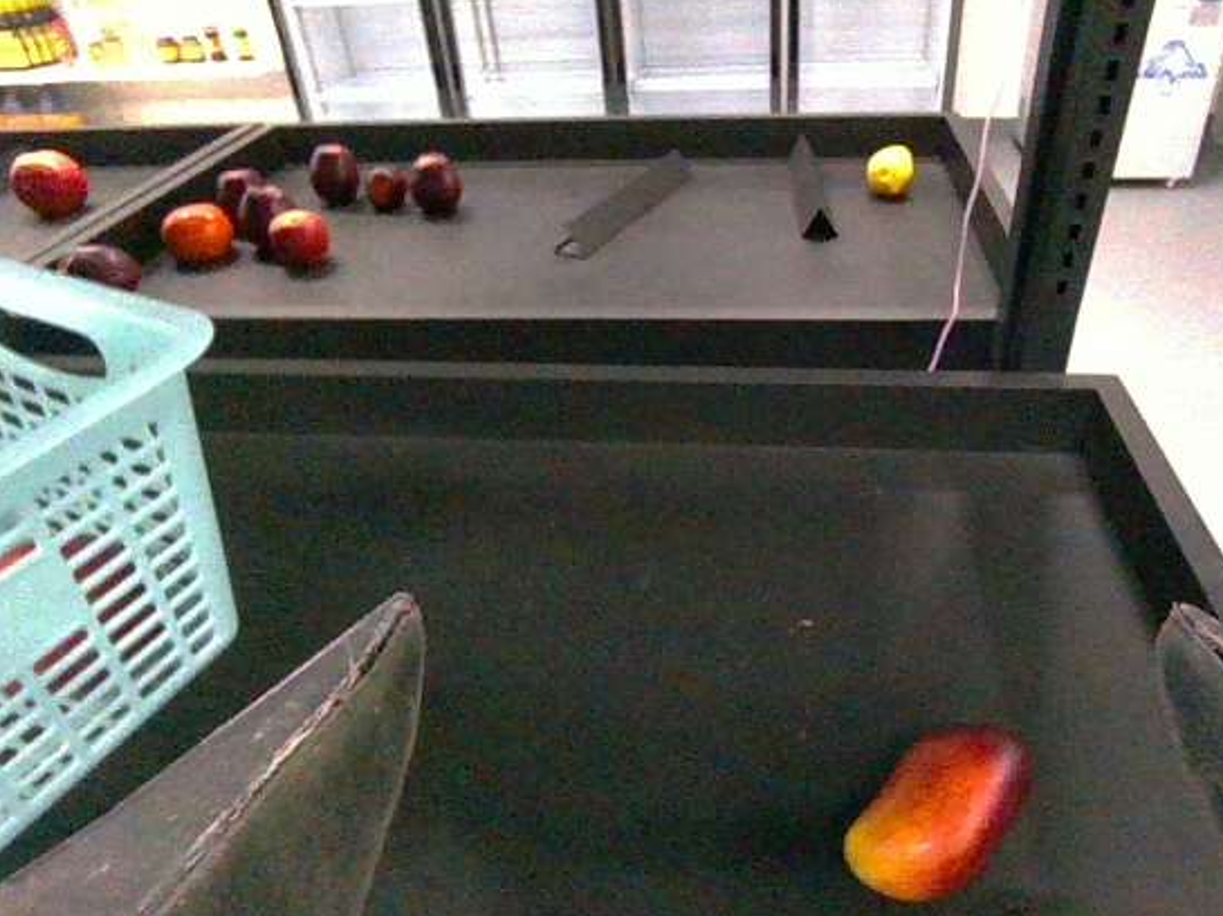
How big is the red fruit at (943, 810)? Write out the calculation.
Physical span ≈ 11.3 cm
Opposite edges: (883, 892), (1004, 730)
Apparent span = √((1004 − 883)² + (892 − 730)²) = 202 px
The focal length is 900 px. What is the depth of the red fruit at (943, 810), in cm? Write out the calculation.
Distance from the camera = focal length × physical span ÷ apparent span = 900 × 11.3 ÷ 202 = 50.3 cm
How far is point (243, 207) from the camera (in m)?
1.212
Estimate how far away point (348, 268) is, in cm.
115.4
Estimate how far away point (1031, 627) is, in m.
0.635
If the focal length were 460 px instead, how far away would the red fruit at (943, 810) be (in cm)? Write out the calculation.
Distance from the camera = focal length × physical span ÷ apparent span = 460 × 11.3 ÷ 202 = 25.7 cm
